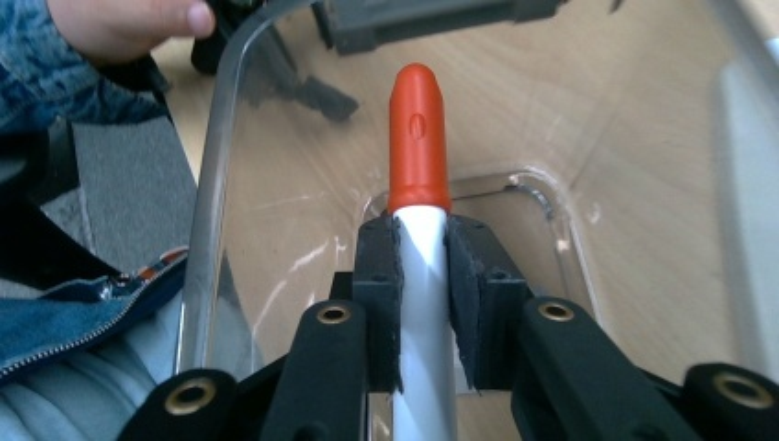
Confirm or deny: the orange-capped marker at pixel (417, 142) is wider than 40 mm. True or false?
false

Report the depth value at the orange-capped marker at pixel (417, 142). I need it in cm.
11.4 cm

